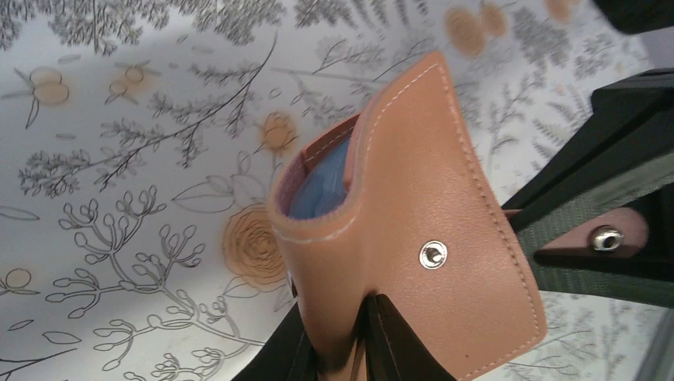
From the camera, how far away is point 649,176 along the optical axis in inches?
3.63

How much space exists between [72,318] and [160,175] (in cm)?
6.2

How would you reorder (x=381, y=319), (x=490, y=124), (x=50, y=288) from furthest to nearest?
1. (x=490, y=124)
2. (x=50, y=288)
3. (x=381, y=319)

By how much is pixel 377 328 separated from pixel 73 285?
0.394ft

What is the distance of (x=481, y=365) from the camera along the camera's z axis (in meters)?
0.114

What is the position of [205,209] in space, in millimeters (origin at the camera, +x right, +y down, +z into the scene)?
(-59, 9, 152)

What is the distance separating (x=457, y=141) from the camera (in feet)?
0.316

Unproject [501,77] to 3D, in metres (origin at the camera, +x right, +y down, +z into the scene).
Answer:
(0.127, -0.088, 0.267)

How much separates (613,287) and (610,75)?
35.0 centimetres

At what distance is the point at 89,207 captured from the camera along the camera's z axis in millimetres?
133

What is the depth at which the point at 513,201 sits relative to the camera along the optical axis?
0.389ft

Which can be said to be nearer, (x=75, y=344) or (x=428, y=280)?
(x=428, y=280)

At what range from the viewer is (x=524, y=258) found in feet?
0.345

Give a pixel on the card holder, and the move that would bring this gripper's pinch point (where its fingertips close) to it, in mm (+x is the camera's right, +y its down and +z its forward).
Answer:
(412, 198), offset (19, -32, 2)

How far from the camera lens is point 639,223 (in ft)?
0.362

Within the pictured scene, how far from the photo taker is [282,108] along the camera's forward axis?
6.99 inches

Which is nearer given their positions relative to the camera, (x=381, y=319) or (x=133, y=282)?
(x=381, y=319)

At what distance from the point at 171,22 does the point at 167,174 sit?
2.84 inches
